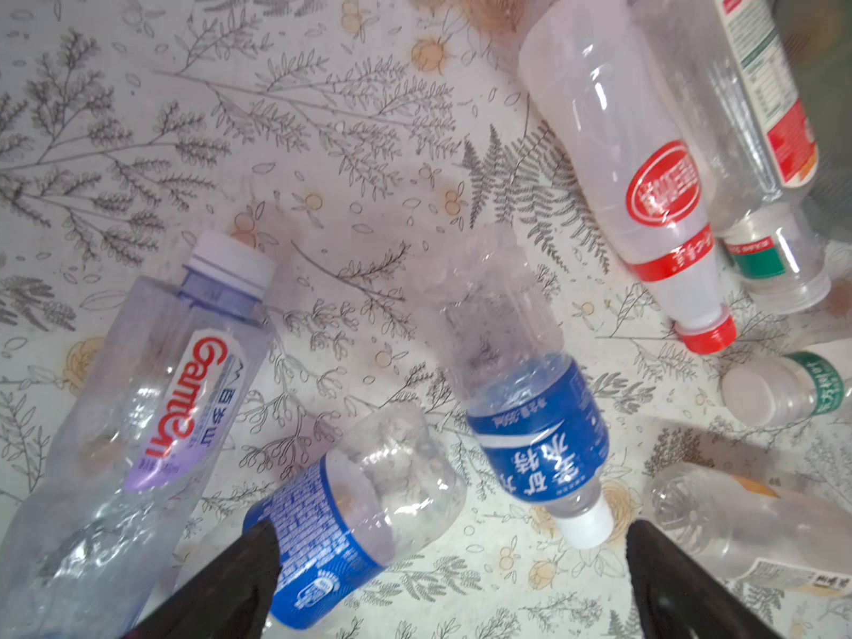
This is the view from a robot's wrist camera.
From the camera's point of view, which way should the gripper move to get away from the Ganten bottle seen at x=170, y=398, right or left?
Right.

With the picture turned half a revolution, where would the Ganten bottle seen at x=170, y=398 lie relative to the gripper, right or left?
Right.

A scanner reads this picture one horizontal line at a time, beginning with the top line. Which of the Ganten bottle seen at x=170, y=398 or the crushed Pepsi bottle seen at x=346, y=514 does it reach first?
The Ganten bottle.

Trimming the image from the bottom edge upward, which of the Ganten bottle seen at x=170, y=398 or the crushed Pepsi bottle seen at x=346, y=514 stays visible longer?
The Ganten bottle.

